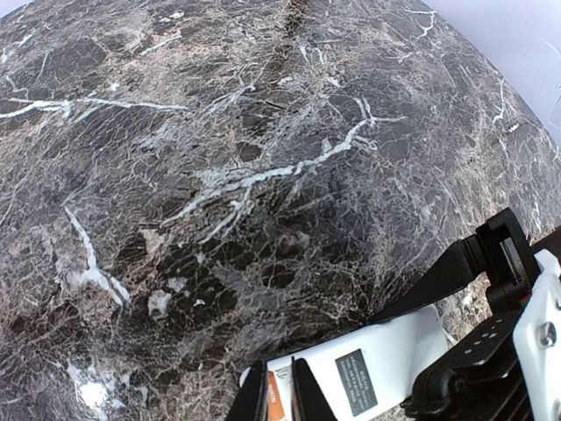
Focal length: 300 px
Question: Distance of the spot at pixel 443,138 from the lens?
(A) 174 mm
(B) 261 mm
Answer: (B) 261 mm

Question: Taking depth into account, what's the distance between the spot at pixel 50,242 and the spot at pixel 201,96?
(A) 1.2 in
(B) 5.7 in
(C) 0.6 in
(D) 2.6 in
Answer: (B) 5.7 in

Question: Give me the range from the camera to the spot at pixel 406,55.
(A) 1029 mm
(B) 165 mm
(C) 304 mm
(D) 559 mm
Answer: (C) 304 mm

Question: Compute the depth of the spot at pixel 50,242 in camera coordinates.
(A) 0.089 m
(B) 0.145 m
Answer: (B) 0.145 m

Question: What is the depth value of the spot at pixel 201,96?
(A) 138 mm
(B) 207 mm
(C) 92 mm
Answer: (B) 207 mm

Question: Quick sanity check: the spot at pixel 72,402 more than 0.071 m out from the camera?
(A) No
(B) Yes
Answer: (B) Yes

